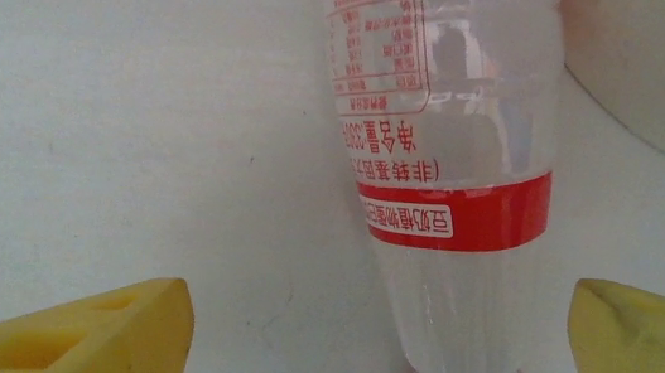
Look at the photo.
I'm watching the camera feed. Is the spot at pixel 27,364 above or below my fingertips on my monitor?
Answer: below
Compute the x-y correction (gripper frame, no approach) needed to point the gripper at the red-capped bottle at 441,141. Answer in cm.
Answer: 1.2 centimeters to the right, 2.6 centimeters up
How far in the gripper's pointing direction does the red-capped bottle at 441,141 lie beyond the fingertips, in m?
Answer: ~0.018 meters
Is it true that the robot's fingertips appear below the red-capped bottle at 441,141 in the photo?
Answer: yes
